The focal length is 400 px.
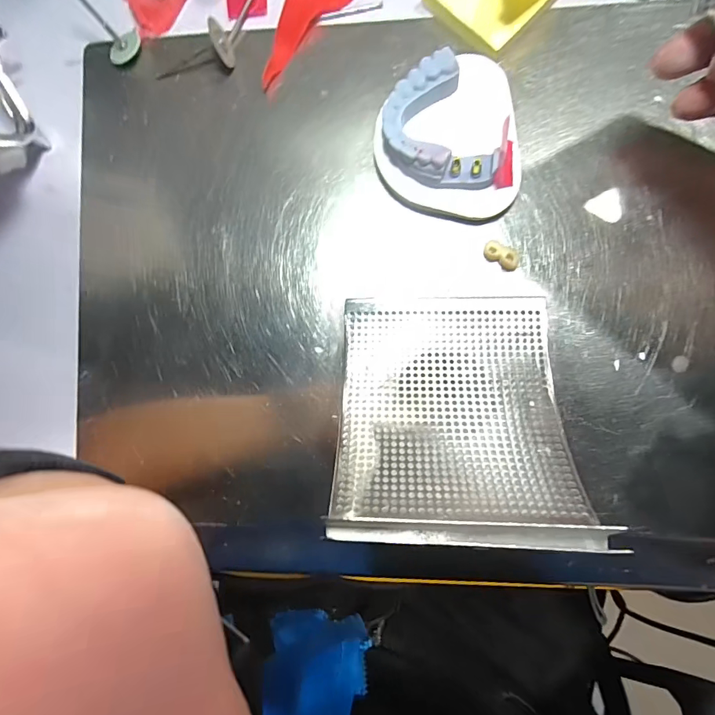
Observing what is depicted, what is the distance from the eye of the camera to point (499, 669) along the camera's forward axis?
0.360 metres

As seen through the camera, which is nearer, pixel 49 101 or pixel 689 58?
pixel 689 58

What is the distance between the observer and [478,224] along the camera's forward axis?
0.204 meters

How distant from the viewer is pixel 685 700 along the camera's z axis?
36.6cm

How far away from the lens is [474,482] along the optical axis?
162 mm

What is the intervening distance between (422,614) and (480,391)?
29.1cm

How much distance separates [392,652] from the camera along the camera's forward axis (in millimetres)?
359

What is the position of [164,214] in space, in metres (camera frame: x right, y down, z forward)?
(-0.106, -0.078, 0.220)

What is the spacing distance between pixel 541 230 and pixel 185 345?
19.5 cm

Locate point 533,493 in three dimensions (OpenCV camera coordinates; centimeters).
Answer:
(6.8, 5.3, 15.6)

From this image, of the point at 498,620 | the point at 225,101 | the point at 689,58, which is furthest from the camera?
the point at 498,620

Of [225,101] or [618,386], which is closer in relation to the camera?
[618,386]

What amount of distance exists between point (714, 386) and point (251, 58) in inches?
11.52

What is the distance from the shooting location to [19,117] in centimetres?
21.2

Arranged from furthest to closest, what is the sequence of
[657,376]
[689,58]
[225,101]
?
[225,101]
[657,376]
[689,58]

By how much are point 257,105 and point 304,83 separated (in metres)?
0.028

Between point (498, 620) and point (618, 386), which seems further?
point (498, 620)

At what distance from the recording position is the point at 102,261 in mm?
223

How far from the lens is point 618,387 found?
19.8 centimetres

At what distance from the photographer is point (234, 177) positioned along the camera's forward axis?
0.217 meters

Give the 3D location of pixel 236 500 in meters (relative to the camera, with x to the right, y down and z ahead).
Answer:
(-0.064, 0.076, 0.213)

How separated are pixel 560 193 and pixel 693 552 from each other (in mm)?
189

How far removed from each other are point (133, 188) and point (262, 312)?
10.2cm
